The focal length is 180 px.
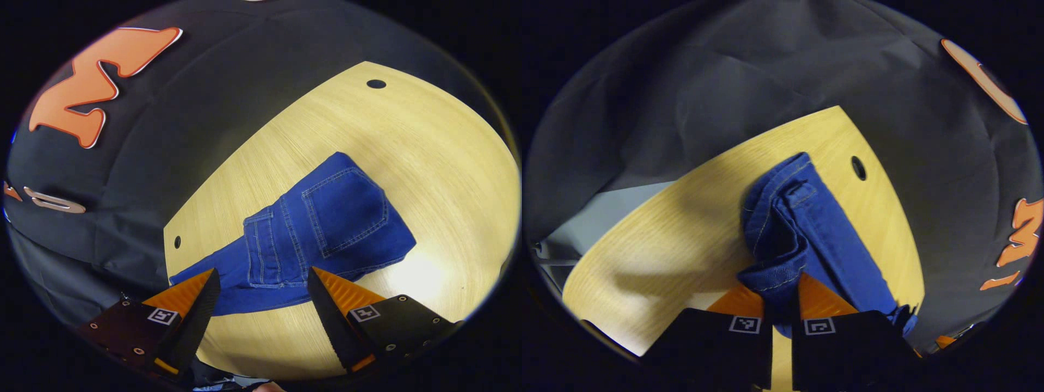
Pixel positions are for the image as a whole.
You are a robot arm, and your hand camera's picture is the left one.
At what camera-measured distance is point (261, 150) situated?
1.534 ft

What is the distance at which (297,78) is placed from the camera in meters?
0.356

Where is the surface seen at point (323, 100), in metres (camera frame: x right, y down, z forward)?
(0.171, -0.300, 0.392)

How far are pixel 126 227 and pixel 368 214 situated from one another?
0.784 meters

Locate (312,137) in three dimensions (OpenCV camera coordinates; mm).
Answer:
(119, -154, 372)

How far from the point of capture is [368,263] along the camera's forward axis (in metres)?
0.187

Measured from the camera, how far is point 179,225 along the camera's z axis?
612 mm

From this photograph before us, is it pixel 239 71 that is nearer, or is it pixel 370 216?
pixel 370 216

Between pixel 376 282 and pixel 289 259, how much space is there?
15.0cm

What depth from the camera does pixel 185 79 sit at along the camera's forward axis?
0.252 meters

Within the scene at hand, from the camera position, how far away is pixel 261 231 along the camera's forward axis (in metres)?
0.333

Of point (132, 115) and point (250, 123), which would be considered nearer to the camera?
point (132, 115)

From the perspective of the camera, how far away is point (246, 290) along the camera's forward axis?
30.4 centimetres

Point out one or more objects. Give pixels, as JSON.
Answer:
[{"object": "light wooden table", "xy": [432, 136]}]

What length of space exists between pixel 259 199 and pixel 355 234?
0.781 feet

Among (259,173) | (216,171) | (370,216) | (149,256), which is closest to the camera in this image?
(370,216)

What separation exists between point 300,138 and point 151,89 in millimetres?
362

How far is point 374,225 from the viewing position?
0.660 feet
